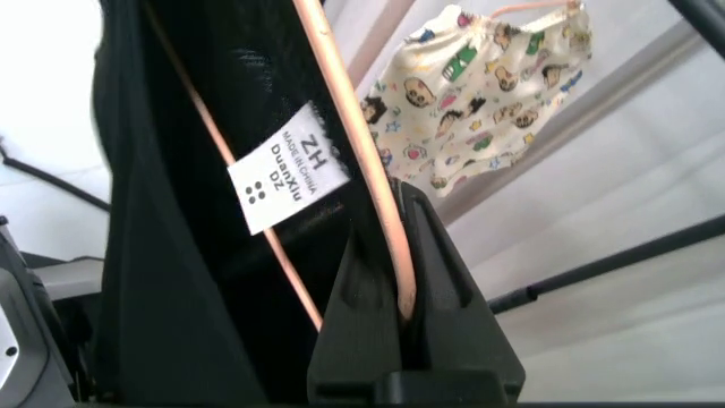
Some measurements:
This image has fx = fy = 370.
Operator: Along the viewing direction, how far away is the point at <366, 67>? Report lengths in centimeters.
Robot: Approximately 129.1 cm.
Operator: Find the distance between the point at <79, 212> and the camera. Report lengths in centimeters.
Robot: Looks like 102.8 cm.
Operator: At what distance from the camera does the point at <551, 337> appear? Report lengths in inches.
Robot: The depth is 39.4 in.
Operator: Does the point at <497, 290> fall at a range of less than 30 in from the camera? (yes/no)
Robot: No
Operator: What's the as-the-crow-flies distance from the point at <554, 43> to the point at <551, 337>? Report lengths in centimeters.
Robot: That's roughly 82.4 cm.
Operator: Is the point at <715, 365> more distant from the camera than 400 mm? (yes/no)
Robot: Yes
